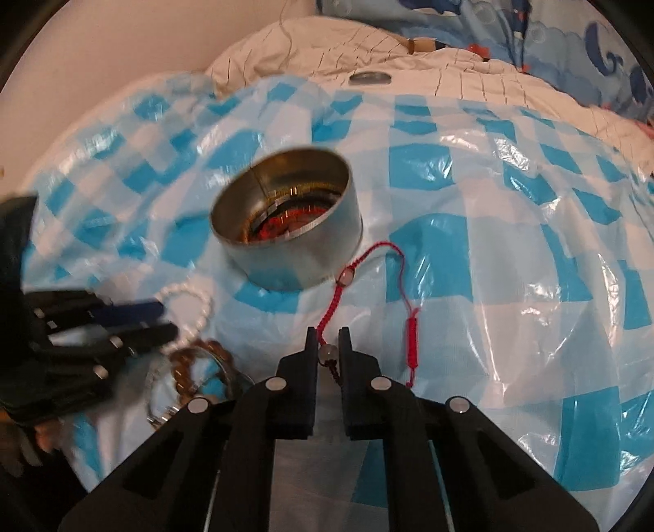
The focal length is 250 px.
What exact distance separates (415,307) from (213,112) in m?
0.47

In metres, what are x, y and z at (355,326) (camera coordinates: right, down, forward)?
(0.014, 0.027, 0.130)

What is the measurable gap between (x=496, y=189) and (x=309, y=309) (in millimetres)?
164

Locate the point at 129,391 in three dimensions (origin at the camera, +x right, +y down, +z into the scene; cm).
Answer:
(-13.1, 7.7, 11.2)

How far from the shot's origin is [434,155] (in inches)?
7.39

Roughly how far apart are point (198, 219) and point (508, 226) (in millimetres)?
246

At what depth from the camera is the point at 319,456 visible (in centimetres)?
9.4

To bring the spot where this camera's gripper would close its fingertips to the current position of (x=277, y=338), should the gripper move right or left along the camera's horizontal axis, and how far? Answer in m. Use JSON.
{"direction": "left", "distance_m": 0.031}

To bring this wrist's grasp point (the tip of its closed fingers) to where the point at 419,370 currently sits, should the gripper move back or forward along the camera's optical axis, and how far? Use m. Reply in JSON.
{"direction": "back", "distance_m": 0.023}

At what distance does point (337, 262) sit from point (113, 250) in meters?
0.29

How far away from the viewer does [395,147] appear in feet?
0.67

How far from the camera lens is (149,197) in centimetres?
24.1

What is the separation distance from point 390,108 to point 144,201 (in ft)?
1.22

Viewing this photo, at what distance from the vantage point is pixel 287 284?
15.7cm

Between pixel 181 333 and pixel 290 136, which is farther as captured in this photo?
pixel 290 136

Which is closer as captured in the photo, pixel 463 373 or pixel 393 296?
pixel 463 373

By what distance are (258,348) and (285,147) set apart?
0.612 ft

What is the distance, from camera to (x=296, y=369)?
89 mm

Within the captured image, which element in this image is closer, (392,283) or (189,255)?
(392,283)

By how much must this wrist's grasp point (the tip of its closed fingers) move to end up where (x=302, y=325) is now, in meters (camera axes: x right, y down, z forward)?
(-0.017, -0.007, 0.014)

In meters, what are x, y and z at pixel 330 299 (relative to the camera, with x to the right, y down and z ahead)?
(0.001, 0.014, 0.146)

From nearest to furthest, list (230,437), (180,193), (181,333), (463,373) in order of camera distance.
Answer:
(230,437) → (463,373) → (181,333) → (180,193)

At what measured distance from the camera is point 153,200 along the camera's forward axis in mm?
234

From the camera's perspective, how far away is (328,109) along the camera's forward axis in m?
0.32

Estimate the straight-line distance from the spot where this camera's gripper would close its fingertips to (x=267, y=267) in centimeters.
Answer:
5.6

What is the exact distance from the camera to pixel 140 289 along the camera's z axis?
7.18 inches

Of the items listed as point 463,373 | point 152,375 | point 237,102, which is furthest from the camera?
point 237,102
